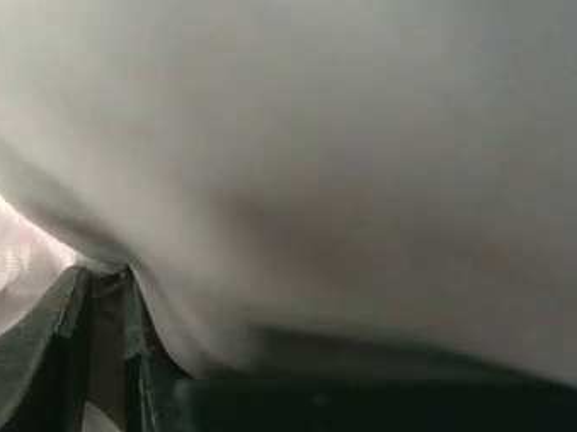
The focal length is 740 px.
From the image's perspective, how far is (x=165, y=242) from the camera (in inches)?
5.72

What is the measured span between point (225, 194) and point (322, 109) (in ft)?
0.09

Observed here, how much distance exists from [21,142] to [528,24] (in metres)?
0.10

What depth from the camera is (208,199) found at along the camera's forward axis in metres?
0.14

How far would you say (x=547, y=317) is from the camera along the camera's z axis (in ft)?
0.43

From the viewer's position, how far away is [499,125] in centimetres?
11.6

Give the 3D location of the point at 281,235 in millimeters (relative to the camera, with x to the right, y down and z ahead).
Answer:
(-2, 3, 137)

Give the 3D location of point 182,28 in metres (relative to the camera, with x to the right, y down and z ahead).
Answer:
(-0.018, -0.032, 0.125)

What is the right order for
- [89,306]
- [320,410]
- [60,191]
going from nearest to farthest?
1. [320,410]
2. [89,306]
3. [60,191]

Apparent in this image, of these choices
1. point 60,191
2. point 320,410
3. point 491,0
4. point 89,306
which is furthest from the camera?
point 60,191

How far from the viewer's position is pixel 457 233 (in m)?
0.13

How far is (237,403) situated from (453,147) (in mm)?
90

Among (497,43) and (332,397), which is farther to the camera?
(497,43)

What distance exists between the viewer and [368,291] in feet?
0.46

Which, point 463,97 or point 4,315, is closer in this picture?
point 463,97

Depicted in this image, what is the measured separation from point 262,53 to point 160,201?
0.04 meters

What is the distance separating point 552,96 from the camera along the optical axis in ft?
0.37

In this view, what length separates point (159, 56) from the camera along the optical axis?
0.13 meters

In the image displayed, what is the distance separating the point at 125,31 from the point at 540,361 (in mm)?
92

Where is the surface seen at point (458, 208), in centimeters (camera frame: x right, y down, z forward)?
(2.6, -0.1, 12.5)

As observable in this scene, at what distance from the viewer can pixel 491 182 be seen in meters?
0.12

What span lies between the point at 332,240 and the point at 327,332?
21mm

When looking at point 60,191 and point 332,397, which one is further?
point 60,191
